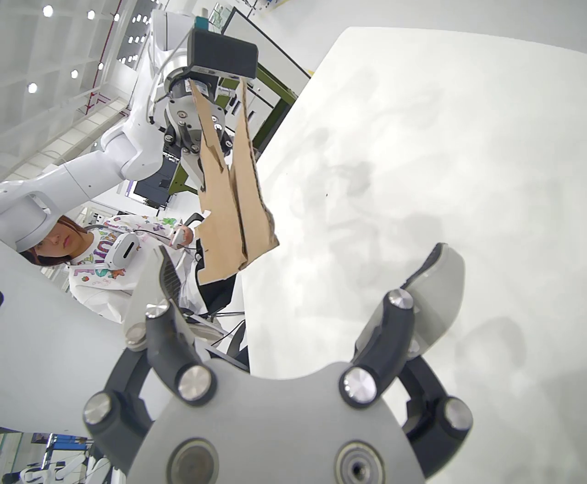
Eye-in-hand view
The nearer to the camera, of point <321, 199> and point <223, 411>, is point <223, 411>.
Looking through the camera, point <134, 43> is about 432.0 cm away.
Looking through the camera, point <448, 39> is about 27.1 cm away.
As far as I can tell, point <264, 25> is 310.8 cm from the camera.
Point <257, 442> lies at roughly 4.8 cm from the camera.
Measured in 3D, the distance from point <134, 43> to point <448, 39> is 659.4 cm.
